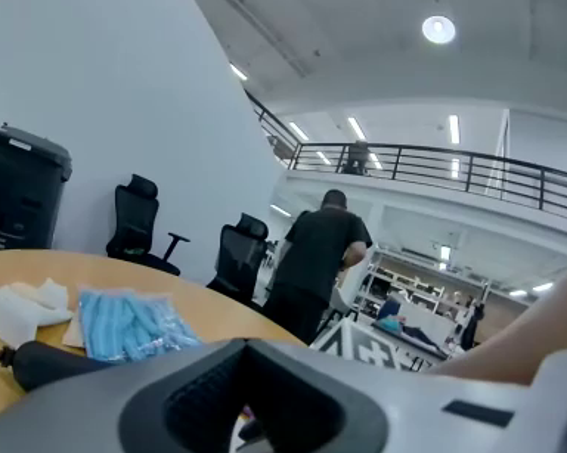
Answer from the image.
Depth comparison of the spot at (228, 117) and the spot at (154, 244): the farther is the spot at (228, 117).
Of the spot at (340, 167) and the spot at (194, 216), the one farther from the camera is the spot at (340, 167).
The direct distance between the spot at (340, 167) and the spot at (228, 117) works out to 2.97 metres.
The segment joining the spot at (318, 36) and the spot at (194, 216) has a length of 4.27 metres.
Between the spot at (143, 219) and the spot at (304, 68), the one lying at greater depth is the spot at (304, 68).
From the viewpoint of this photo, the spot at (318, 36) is 3.69 metres away.
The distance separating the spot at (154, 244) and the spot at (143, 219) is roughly 0.39 metres.
